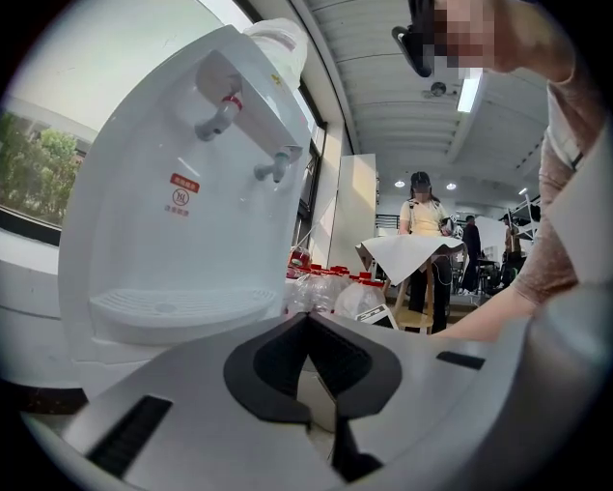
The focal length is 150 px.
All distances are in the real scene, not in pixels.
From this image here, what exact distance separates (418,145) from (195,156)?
345.4 centimetres

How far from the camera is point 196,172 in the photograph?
13.7 cm

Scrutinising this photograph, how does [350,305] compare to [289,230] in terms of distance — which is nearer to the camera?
[289,230]

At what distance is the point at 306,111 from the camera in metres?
1.54

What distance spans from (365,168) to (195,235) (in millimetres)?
1752

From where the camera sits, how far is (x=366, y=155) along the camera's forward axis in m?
1.48

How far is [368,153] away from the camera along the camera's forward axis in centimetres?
263.2

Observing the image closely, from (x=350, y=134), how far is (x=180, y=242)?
2.83m

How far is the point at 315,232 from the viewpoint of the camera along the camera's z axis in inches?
62.55

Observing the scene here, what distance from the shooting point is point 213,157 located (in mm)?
152

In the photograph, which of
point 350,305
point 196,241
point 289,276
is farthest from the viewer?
point 289,276

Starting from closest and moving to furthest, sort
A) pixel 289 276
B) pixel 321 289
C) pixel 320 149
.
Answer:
pixel 321 289
pixel 289 276
pixel 320 149

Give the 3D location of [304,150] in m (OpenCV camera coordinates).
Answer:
(-0.004, -0.208, 0.285)

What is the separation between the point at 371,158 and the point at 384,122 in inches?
48.51

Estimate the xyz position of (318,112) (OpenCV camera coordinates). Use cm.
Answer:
(16.5, -188.0, 164.0)

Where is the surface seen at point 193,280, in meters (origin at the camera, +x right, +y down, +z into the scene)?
(-0.134, 0.042, 0.147)

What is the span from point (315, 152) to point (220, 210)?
6.034 ft

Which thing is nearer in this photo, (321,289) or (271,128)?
(271,128)

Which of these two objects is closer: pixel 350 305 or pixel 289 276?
pixel 350 305

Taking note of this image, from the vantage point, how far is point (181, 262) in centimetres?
13.4

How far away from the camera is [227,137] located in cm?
16.3

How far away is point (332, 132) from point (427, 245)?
2.00 m

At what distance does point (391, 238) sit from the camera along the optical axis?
672 millimetres
